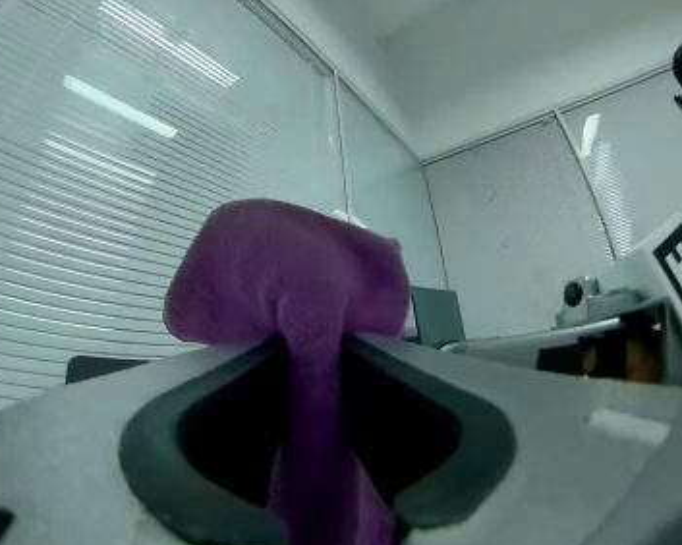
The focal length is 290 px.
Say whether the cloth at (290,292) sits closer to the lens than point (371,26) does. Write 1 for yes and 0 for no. 1
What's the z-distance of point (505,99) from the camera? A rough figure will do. Approximately 188 cm.
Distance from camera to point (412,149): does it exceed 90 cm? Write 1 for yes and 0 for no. 1
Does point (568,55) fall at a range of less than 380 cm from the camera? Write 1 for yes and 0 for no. 1
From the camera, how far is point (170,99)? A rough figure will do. About 56 cm.
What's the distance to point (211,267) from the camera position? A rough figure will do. Roughly 12 cm.
